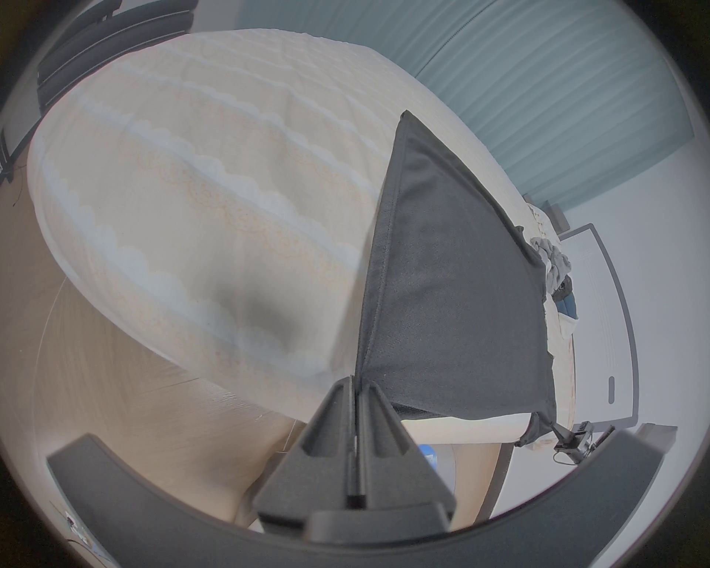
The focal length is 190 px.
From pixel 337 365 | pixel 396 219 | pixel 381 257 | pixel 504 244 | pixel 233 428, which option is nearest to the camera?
pixel 337 365

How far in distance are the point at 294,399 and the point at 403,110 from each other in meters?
0.474

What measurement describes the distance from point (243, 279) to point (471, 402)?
212 millimetres

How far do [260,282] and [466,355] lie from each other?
0.175m

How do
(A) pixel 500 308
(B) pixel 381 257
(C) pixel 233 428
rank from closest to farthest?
(B) pixel 381 257, (A) pixel 500 308, (C) pixel 233 428

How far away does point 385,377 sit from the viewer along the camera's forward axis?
114mm

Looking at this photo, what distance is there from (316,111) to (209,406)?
590 millimetres

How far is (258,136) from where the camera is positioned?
118mm

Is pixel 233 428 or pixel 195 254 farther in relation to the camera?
pixel 233 428

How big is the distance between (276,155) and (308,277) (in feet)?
0.324

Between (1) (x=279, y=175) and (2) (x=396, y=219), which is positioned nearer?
(1) (x=279, y=175)

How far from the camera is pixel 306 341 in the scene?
4.01 inches

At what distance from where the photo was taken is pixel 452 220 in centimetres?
20.4

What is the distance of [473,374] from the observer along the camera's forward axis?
0.498 ft

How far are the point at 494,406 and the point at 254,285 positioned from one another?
0.265 m

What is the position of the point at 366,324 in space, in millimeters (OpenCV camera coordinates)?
(8, 25, 117)

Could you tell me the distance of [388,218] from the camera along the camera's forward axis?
6.04 inches

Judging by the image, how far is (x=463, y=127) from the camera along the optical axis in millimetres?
661

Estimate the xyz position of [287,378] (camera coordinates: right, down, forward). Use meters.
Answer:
(-0.036, 0.052, 0.096)

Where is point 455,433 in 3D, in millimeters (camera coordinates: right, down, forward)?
(103, 150, 148)

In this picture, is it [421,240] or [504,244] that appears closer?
[421,240]

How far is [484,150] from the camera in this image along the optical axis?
0.732 m

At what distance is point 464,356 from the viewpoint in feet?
0.495
